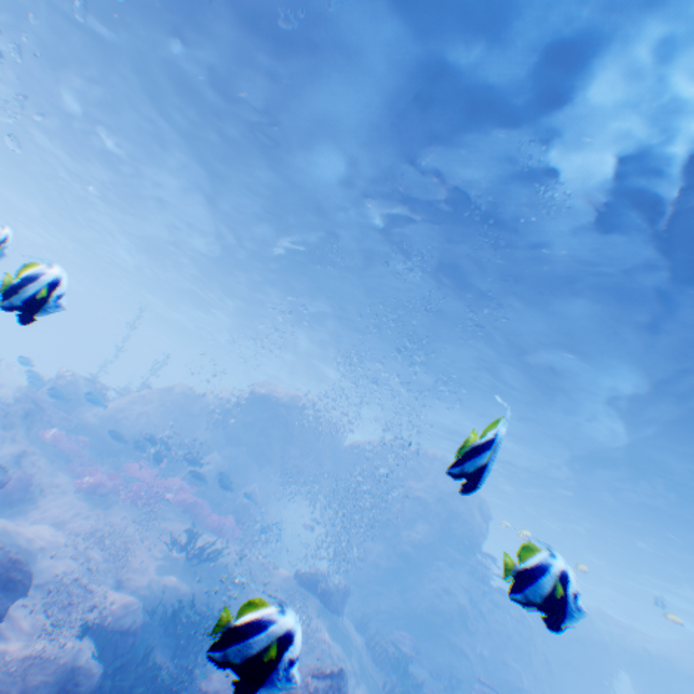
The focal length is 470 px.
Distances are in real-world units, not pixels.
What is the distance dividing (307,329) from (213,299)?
9055 mm

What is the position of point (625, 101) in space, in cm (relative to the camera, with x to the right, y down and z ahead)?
(497, -441, 818)

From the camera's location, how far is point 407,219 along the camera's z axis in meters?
14.3

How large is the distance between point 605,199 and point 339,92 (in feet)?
22.0

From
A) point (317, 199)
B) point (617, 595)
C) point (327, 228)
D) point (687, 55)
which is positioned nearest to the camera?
point (687, 55)

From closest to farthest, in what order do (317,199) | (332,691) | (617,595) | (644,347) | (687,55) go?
(687,55), (332,691), (644,347), (317,199), (617,595)

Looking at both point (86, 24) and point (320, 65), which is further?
point (86, 24)

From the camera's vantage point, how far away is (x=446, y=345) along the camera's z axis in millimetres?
20260

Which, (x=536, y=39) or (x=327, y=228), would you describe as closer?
(x=536, y=39)

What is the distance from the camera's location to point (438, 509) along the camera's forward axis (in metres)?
23.3

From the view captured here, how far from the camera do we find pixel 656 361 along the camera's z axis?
14.0m

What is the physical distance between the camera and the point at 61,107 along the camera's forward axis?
20.0 meters

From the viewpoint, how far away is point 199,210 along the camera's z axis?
2172 cm

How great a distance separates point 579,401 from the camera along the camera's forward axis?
1842 cm

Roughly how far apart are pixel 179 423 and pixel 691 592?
3409cm

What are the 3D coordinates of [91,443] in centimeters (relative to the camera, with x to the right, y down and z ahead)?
(-1024, 377, 1922)

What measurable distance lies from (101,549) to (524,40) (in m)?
14.8

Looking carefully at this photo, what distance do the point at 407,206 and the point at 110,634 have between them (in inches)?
484

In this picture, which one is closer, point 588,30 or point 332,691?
point 588,30

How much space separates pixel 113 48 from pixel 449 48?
1165 centimetres

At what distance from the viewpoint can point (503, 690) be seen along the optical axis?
68.5ft

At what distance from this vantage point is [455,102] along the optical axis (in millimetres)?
9936

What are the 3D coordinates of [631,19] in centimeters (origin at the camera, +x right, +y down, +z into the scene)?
(446, -515, 709)
